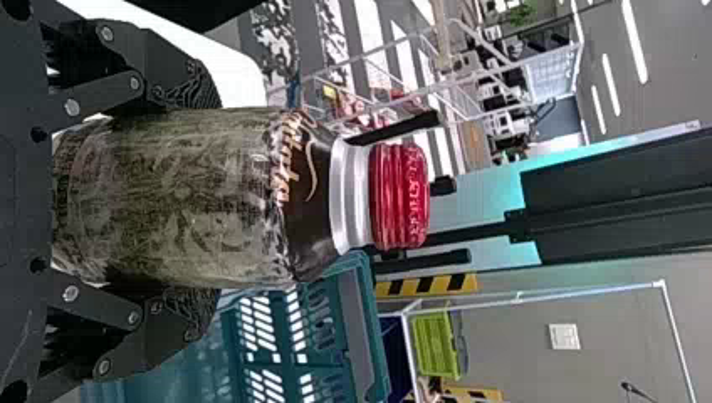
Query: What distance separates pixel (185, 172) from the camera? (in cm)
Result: 12.3
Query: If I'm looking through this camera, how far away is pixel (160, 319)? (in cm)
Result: 13.2
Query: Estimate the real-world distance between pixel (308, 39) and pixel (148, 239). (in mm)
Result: 2651
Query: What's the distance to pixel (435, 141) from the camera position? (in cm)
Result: 480.7
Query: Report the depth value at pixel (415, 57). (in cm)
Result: 461.8
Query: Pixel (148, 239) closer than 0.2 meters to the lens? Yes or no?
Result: Yes
